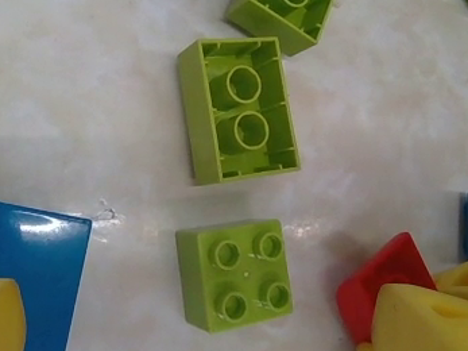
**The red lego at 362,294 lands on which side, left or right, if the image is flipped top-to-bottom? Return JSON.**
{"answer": "right"}

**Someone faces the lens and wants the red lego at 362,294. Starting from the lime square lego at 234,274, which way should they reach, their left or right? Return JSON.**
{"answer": "left"}

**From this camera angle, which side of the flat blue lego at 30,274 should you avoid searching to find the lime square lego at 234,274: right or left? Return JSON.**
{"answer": "left"}

